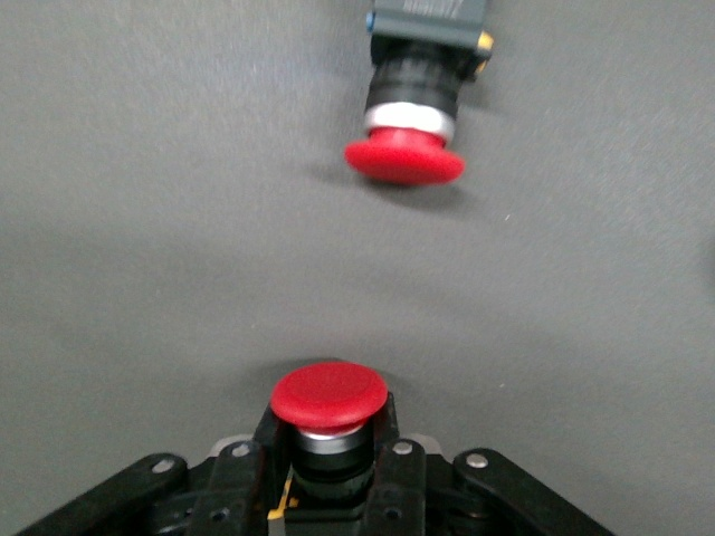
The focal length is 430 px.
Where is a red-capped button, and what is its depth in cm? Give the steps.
Location: (324, 396)
Edges: (272, 396), (387, 396)
Size in pixels = 387 - 272 = 115 px
True size ≈ 3.9 cm
Distance from the camera = focal length · true size / size in pixels = 430 · 3.9 / 115 = 14.6 cm
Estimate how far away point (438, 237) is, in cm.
16.2
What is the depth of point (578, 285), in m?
0.16
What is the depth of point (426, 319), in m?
0.17
